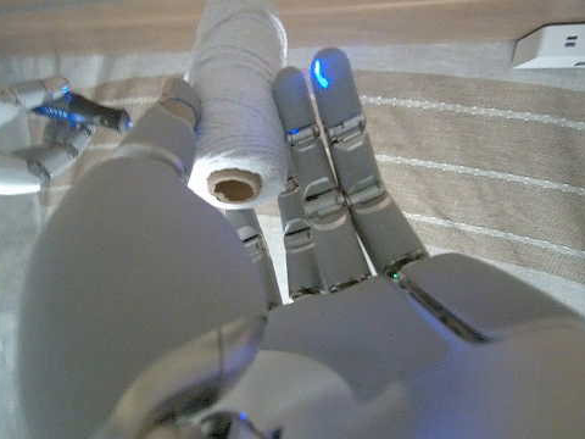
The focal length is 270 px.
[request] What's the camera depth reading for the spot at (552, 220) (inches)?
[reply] 24.3
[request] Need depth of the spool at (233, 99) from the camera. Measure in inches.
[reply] 4.4
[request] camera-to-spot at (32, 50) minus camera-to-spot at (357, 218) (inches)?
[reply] 21.2
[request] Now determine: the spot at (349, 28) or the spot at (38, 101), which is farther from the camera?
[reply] spot at (349, 28)
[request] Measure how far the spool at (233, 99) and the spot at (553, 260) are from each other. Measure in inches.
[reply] 29.9
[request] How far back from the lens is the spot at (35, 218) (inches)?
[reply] 34.0
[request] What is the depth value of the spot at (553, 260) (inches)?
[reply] 24.8
